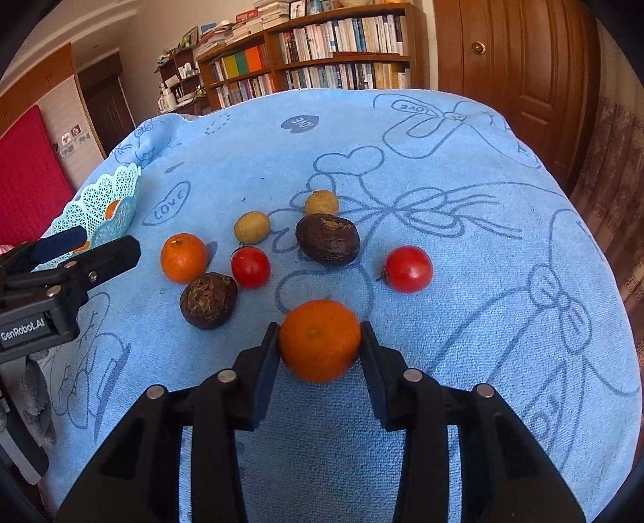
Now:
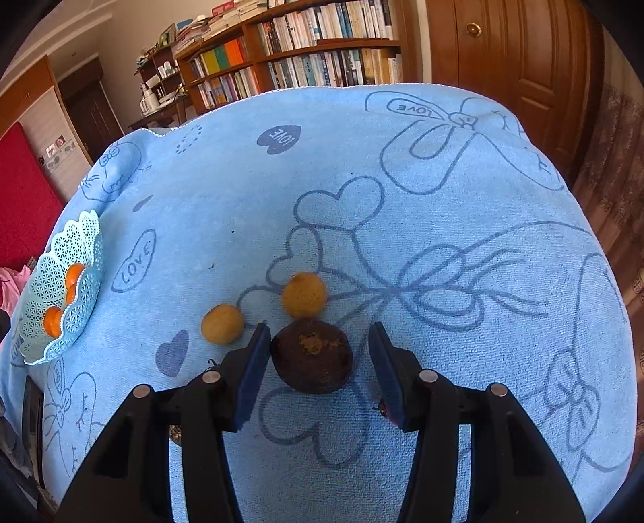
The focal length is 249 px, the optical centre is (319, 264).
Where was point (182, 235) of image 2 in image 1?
[216, 183]
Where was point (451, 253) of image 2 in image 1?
[436, 192]
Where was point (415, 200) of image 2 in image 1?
[408, 162]
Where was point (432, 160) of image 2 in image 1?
[424, 138]
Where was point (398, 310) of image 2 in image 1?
[394, 220]
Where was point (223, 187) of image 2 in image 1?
[253, 153]
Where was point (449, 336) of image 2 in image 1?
[436, 239]
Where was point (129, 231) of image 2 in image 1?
[162, 185]
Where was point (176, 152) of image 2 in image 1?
[205, 133]
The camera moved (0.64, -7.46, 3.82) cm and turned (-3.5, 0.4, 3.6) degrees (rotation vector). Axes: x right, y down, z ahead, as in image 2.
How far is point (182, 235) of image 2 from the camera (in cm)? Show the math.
Match in image 1: (216, 183)
Lens distortion: too large to triangulate
Estimated depth ≈ 21.7 cm
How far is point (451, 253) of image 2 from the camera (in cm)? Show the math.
Match in image 1: (436, 192)
Lens distortion: too large to triangulate
Estimated depth ≈ 15.4 cm
